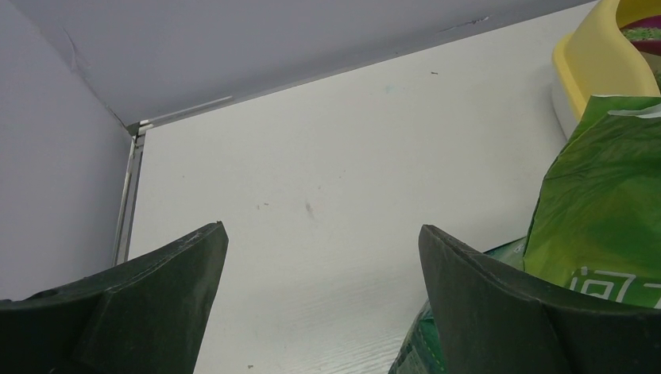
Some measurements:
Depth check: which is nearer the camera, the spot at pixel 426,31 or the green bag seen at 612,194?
green bag seen at 612,194
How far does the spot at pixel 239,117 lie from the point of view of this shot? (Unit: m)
0.613
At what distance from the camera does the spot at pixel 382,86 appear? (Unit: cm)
59.1
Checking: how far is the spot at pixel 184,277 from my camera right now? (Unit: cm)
10.8
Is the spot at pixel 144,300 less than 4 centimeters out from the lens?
no
